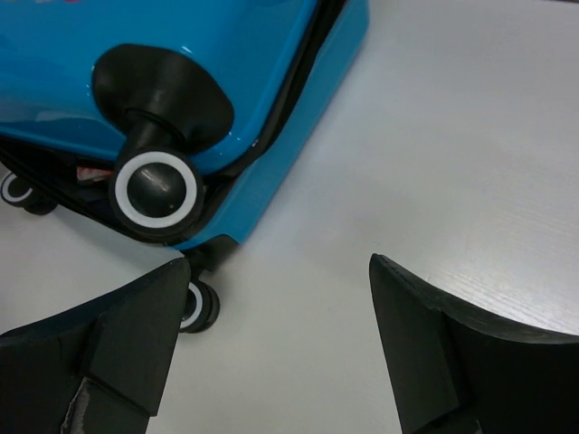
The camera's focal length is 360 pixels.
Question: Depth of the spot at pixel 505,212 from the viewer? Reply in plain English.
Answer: Maybe 32.5 centimeters.

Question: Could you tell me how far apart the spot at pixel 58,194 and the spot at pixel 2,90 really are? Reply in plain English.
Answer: I'd say 12.8 centimeters.

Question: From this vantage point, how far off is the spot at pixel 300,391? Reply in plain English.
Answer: It's about 32.9 centimeters away.

